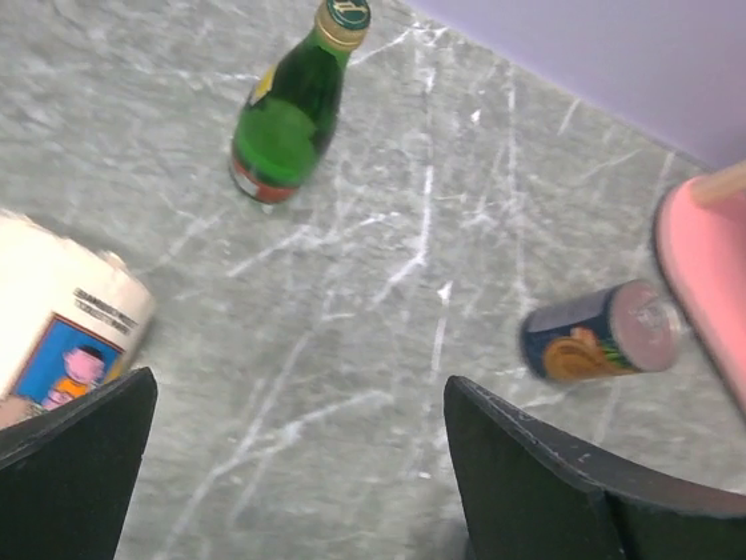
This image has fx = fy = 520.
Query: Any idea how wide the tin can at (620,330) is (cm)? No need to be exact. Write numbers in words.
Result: seven centimetres
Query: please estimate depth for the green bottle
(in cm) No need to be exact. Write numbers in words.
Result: thirty-three centimetres
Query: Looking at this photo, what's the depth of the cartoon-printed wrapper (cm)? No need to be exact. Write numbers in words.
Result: twenty-six centimetres
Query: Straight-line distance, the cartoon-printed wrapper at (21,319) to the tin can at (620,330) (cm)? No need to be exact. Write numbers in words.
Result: forty centimetres
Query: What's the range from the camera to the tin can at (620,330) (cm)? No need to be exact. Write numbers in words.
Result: forty centimetres
